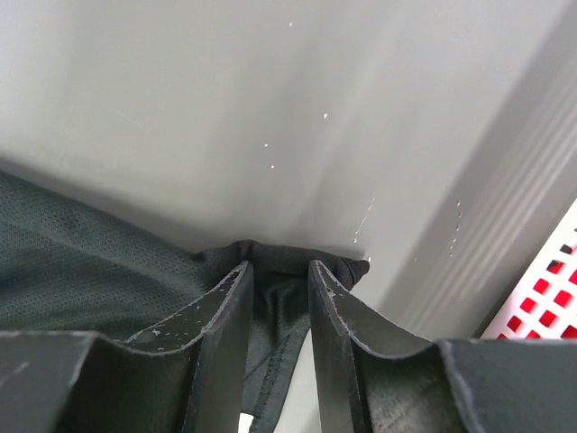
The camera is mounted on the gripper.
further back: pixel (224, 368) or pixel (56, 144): Pixel (56, 144)
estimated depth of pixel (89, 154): 12.6 cm
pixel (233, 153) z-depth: 13.6 cm
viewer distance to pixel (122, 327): 14.8 cm
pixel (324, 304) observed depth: 9.7 cm
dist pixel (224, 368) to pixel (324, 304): 3.1 cm
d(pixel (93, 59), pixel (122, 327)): 10.5 cm
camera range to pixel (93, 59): 11.7 cm
